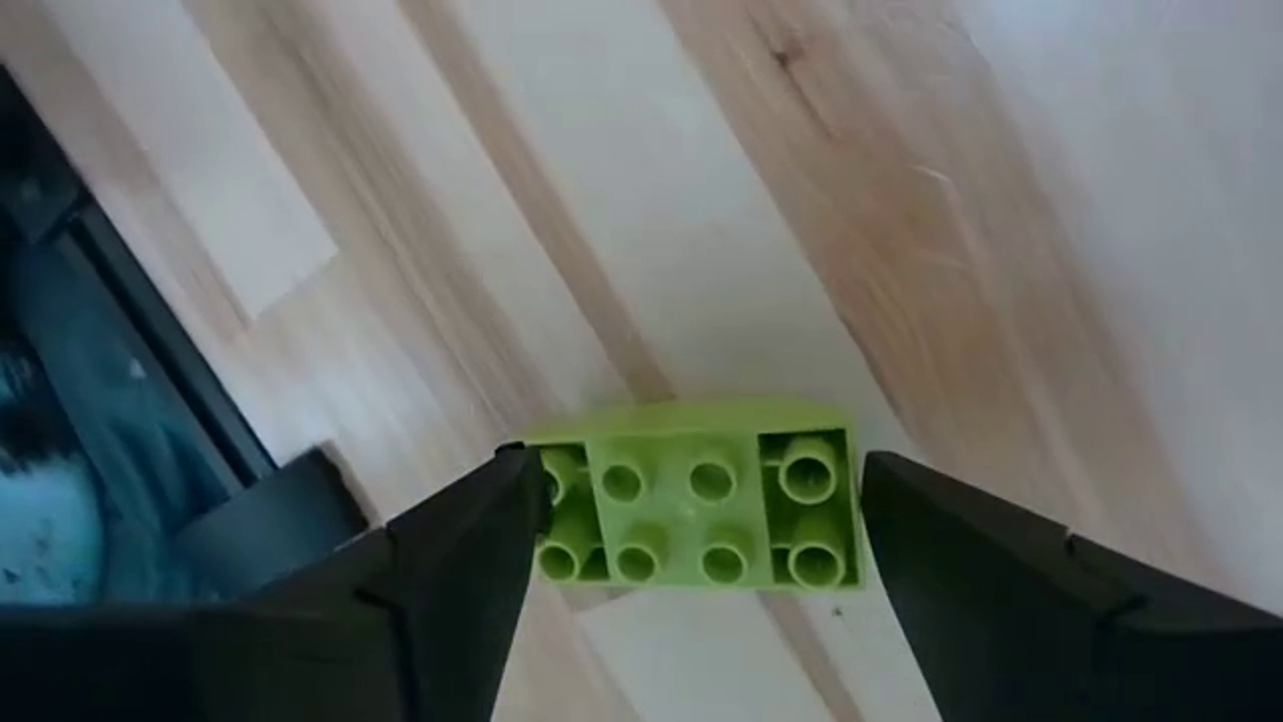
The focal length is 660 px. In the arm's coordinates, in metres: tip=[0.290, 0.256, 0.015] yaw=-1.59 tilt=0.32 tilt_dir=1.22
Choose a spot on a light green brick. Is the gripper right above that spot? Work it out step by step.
Light green brick: pixel (696, 508)
Spot straight below the gripper: (704, 474)
Gap right in the picture ≈ 0.000 m
Gap up in the picture ≈ -0.005 m
Picture right, in the arm's axes = (cos(yaw), sin(yaw)) = (cos(-1.59), sin(-1.59)) = (-0.019, -1.000)
Picture up, in the arm's axes = (-sin(yaw), cos(yaw)) = (1.000, -0.019)
Move = gap right × picture right + gap up × picture up = 0.000 × (-0.019, -1.000) + (-0.005) × (1.000, -0.019) = (-0.005, 0.000) m
Goal = tip + move = (0.290, 0.256) + (-0.005, 0.000) = (0.285, 0.256) m
Distance to move = √((-0.005)² + 0.000²) = 0.005 m
Lined up (within 0.02 m)? 0.005 < 0.02, so yes
